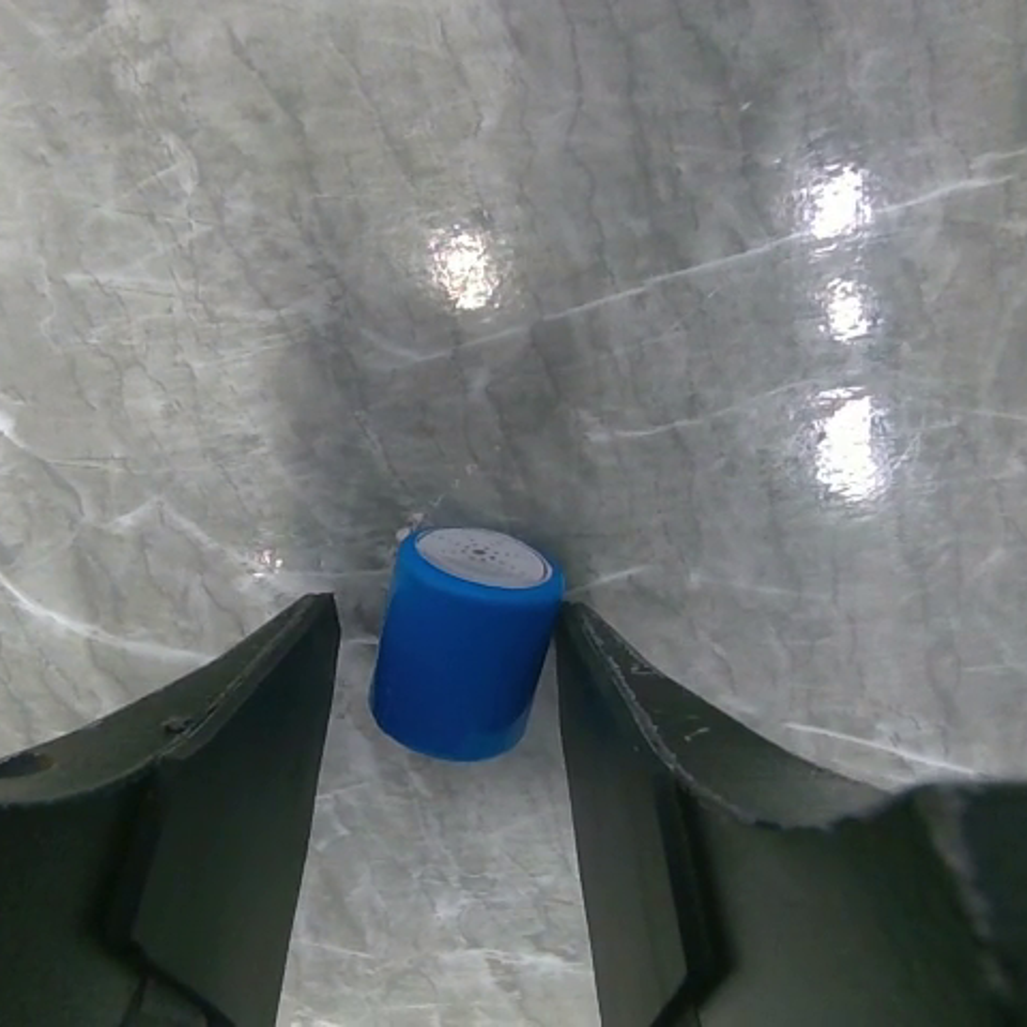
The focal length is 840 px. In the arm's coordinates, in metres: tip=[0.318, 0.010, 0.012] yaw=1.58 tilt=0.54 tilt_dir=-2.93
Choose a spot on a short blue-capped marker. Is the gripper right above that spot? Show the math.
Short blue-capped marker: at (465, 645)
Going straight down, the gripper lands at: (445, 618)
Offset right in the picture ~ 0.006 m
Offset up in the picture ~ 0.007 m (measured in the arm's xy plane; from this camera angle, the point appears below the landing spot)
Picture right, in the arm's axes = (cos(yaw), sin(yaw)) = (cos(1.58), sin(1.58)) = (-0.009, 1.000)
Picture up, in the arm's axes = (-sin(yaw), cos(yaw)) = (-1.000, -0.009)
Move = offset right * picture right + offset up * picture up = 0.006 * (-0.009, 1.000) + 0.007 * (-1.000, -0.009) = (-0.007, 0.006) m
New position = tip + move = (0.318, 0.010) + (-0.007, 0.006) = (0.311, 0.016) m
Length of the move = sqrt((-0.007)**2 + 0.006**2) = 0.009 m
Lined up (within 0.02 m)? 0.009 < 0.02, so yes
